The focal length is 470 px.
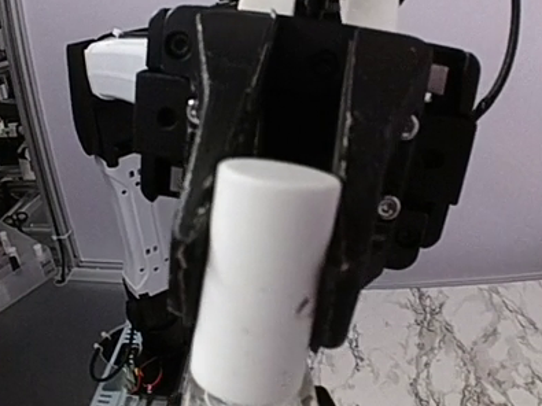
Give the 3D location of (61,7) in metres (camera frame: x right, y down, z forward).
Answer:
(-0.331, -0.308, 0.654)

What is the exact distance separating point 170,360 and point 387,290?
38.0cm

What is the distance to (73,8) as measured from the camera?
2.148 ft

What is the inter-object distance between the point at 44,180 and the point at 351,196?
2.749 ft

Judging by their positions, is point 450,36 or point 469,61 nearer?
point 469,61

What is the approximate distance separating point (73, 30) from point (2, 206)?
2.544ft

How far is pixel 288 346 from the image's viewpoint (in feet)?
0.200

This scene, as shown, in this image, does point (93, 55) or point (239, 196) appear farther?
point (93, 55)

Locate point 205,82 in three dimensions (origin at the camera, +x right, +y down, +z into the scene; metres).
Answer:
(-0.012, -0.022, 0.086)

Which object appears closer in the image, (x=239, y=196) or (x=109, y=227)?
(x=239, y=196)

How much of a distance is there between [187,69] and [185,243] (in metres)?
0.086

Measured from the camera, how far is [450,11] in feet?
2.099

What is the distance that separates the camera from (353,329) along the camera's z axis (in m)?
0.715

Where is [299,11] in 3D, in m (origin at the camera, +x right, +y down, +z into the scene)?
(0.009, -0.058, 0.137)

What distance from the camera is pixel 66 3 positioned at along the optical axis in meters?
0.650

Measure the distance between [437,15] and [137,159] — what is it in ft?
1.585

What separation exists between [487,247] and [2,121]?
4.058 ft

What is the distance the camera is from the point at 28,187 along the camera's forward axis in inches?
47.07

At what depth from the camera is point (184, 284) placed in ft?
0.204

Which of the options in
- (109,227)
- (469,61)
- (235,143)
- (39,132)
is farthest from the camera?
(109,227)

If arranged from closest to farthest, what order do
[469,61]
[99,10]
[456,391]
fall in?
[469,61] < [456,391] < [99,10]

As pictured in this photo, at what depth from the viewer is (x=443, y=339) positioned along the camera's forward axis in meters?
0.677

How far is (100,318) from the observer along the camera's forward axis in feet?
2.470
